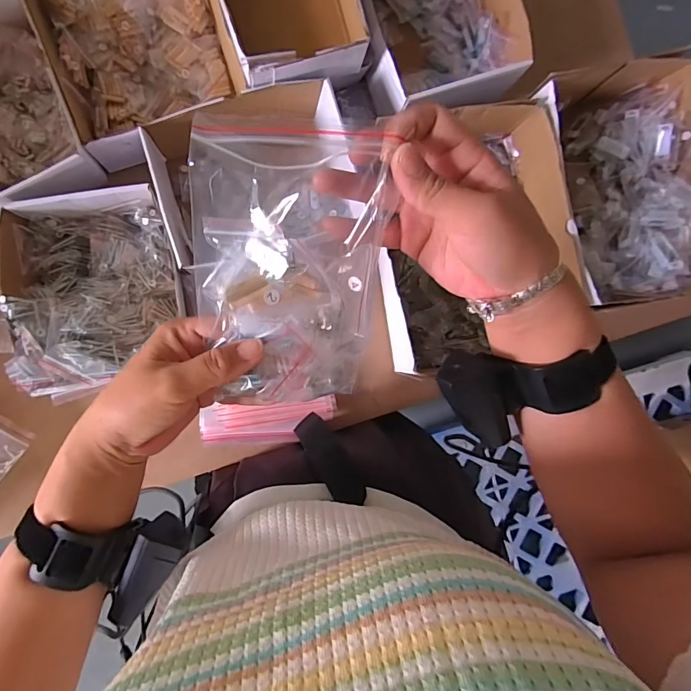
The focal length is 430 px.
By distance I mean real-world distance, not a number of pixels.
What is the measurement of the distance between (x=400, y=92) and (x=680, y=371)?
3.953 feet

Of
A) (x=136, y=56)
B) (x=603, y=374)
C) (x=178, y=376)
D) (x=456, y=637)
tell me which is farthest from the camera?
(x=136, y=56)

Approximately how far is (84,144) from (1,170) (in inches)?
5.58

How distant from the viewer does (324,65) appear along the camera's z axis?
1.551 feet

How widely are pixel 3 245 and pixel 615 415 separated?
57.8 centimetres

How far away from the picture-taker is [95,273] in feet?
1.622

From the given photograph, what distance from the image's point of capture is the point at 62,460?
0.864 feet

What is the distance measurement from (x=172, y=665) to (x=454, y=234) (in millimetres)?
255

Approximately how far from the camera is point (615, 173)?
61.8 centimetres

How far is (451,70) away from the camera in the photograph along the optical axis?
59.4 cm

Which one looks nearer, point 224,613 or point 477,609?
point 477,609

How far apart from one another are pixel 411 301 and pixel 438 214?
0.330 m

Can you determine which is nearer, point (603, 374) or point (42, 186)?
point (603, 374)

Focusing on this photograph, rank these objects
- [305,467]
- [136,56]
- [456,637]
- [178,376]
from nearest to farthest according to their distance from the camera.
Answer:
[456,637], [178,376], [305,467], [136,56]

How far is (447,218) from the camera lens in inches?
9.70

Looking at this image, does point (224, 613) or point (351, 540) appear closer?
point (224, 613)

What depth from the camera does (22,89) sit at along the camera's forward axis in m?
0.478

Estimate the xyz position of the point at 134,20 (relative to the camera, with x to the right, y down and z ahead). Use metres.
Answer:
(-0.263, -0.403, 0.483)

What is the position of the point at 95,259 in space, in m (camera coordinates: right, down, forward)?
(-0.308, -0.105, 0.489)

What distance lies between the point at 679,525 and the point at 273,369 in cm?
26.8

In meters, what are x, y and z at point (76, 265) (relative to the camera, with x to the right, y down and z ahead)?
(-0.334, -0.099, 0.491)

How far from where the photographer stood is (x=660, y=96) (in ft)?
1.963

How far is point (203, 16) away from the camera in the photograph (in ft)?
1.677
